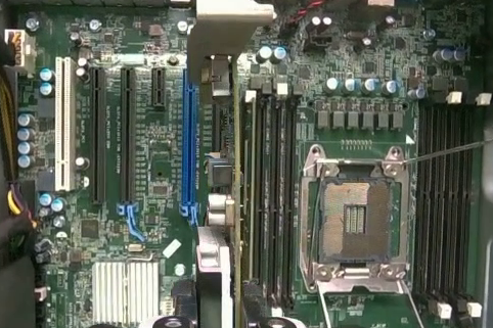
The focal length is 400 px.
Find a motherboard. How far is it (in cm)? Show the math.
Location: (353, 91)
Edge pixels: (21, 170), (474, 184)
Span in the image = sqrt((474 - 21)^2 + (184 - 170)^2) = 453 px
Actual span: about 31.2 cm
Depth = focal length * actual span / span in the image = 400 * 31.2 / 453 = 27.5 cm
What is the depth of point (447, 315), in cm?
26.6
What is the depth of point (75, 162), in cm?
26.8
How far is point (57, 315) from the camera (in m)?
0.275
